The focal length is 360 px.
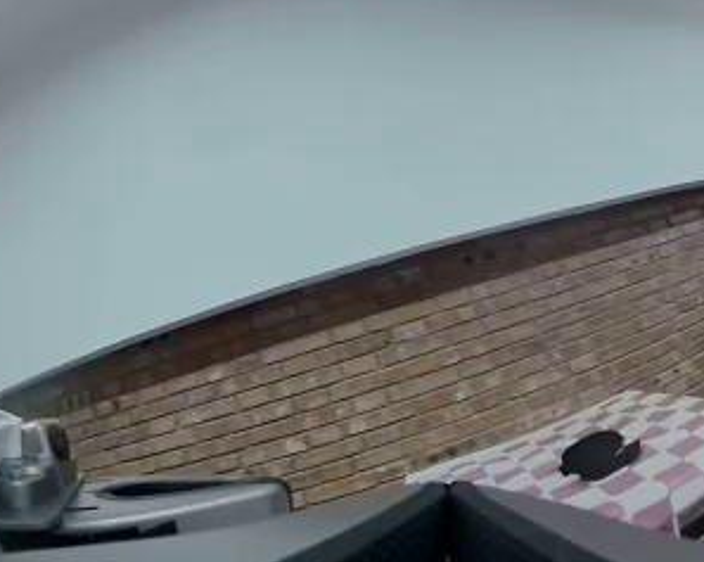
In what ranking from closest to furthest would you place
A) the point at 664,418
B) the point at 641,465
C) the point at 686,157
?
the point at 641,465, the point at 664,418, the point at 686,157

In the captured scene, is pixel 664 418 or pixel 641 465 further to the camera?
pixel 664 418

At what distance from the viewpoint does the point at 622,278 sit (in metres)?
1.060

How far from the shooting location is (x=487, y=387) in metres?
1.054

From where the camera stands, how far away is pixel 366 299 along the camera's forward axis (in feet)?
3.842

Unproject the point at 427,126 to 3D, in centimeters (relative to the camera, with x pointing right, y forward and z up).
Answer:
(22.8, 111.9, 50.8)

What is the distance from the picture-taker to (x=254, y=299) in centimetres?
109.8

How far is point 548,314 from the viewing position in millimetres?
1075

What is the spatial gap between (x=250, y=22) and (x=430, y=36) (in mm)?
700

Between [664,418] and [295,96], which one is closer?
[664,418]

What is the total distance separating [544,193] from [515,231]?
0.573 ft

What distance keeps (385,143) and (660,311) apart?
1.176m

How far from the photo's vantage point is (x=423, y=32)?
3.984 ft

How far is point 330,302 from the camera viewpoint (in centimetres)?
118.6

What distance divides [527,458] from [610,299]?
2.203 feet

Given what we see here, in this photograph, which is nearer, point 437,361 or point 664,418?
point 664,418

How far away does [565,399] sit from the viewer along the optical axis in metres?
1.002

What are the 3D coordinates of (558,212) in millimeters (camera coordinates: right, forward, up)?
(651, 1020, 237)

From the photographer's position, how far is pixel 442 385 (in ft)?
3.533

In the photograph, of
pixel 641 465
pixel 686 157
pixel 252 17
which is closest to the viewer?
pixel 641 465

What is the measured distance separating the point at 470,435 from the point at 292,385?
58.9 centimetres

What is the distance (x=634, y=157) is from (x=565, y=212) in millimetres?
395

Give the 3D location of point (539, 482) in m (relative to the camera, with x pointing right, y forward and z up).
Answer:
(0.398, 0.652, -0.457)
